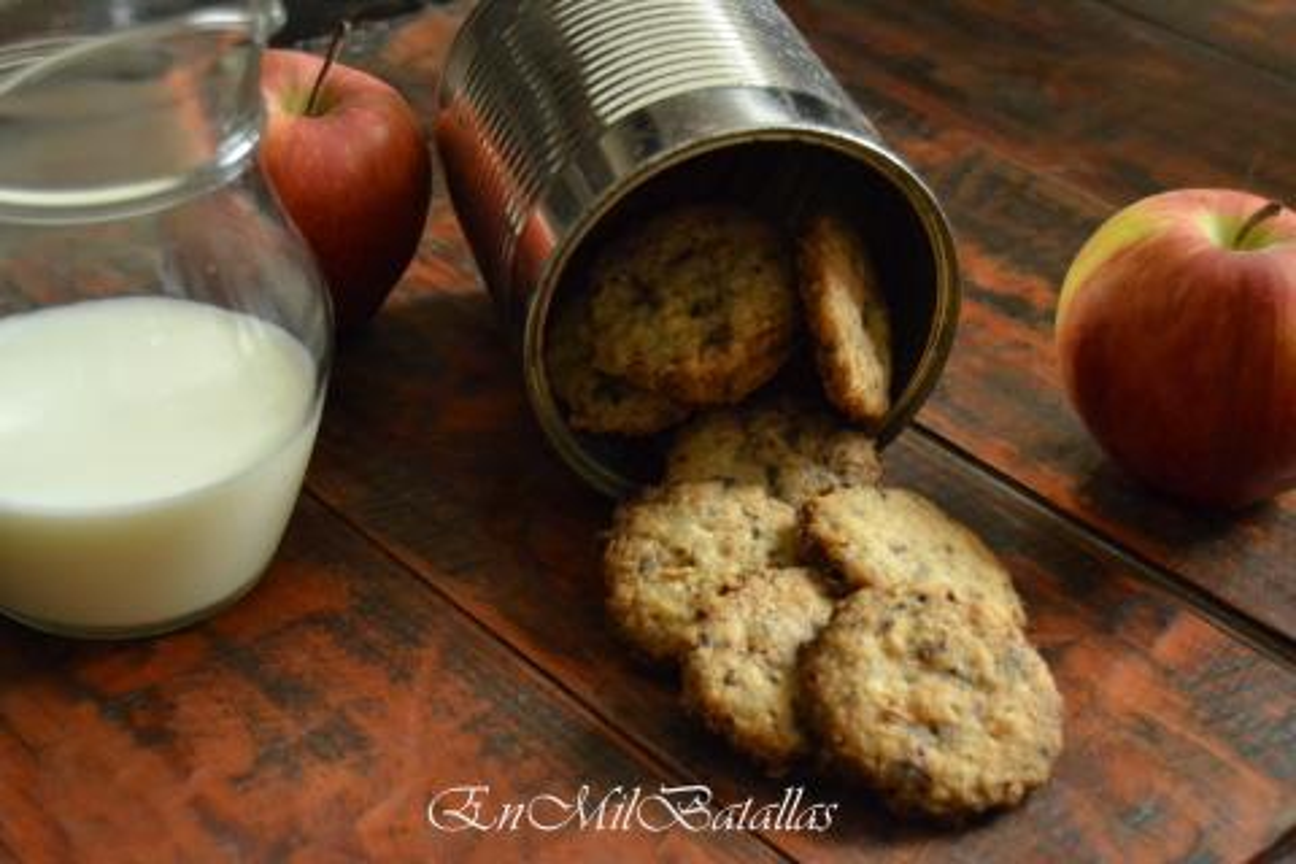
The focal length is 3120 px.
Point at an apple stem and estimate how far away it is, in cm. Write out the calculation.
Pixel: (328, 63)
Opposite edges: (306, 114), (346, 20)
Span in the image = sqrt((346 - 306)**2 + (114 - 20)**2) = 102 px
Real span ~ 2.5 cm
Depth = focal length * real span / span in the image = 3120 * 2.5 / 102 = 76.5 cm
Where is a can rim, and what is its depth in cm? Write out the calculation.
Pixel: (706, 147)
Opposite edges: (522, 352), (949, 222)
Span in the image = sqrt((949 - 522)**2 + (352 - 222)**2) = 446 px
Real span ~ 10.4 cm
Depth = focal length * real span / span in the image = 3120 * 10.4 / 446 = 72.8 cm
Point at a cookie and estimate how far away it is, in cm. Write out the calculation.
Pixel: (932, 700)
Opposite edges: (816, 641), (1051, 765)
Span in the image = sqrt((1051 - 816)**2 + (765 - 641)**2) = 266 px
Real span ~ 5.6 cm
Depth = focal length * real span / span in the image = 3120 * 5.6 / 266 = 65.7 cm
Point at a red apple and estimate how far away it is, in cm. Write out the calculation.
Pixel: (346, 174)
Opposite edges: (309, 55), (382, 303)
Span in the image = sqrt((382 - 309)**2 + (303 - 55)**2) = 259 px
Real span ~ 6.4 cm
Depth = focal length * real span / span in the image = 3120 * 6.4 / 259 = 77.1 cm
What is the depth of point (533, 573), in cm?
72.5
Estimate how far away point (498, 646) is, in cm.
70.4
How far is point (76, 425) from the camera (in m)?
0.665
